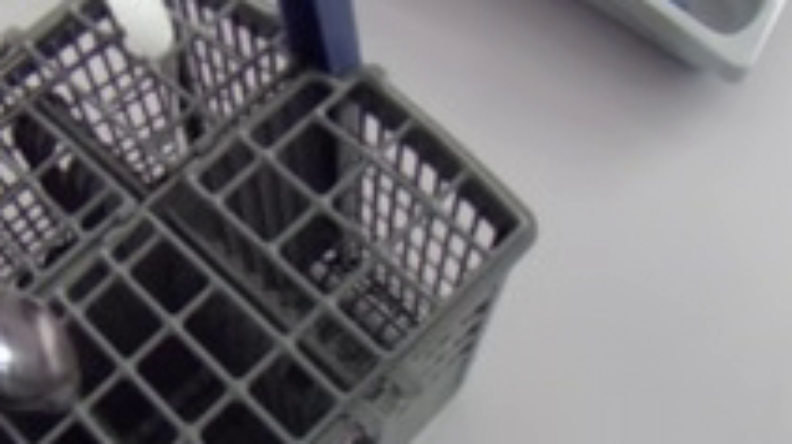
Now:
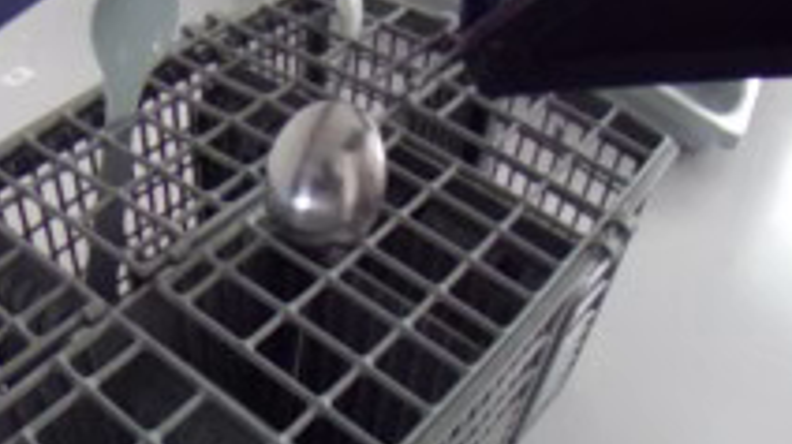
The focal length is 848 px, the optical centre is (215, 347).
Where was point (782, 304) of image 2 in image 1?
[777, 280]
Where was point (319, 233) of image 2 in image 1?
[28, 399]
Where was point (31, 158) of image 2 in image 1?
out of view
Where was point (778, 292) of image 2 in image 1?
[776, 263]
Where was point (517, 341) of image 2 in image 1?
out of view
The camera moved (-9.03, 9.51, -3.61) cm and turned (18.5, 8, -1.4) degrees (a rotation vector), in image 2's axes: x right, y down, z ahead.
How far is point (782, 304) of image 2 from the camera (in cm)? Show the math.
Same point in image 1: (777, 280)
Lens distortion: too large to triangulate
Depth by eye ~ 34.1 cm
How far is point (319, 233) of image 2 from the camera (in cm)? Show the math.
Same point in image 1: (28, 399)
Lens distortion: small
With the camera's turn undone = (28, 399) rotated by (-18.5, -8, 1.4) degrees = (-127, 692)
Disparity in y = 692 - 233 = 459 px
Pixels from centre = 692 - 347 = 345 px
Depth = (focal length * move down - pixels from centre * move ahead) / disparity = (848 * 9.51 - 345 * (-3.61)) / 459 = (8064.48 - (-1245.45)) / 459 = 9309.93 / 459 = 20.3 cm
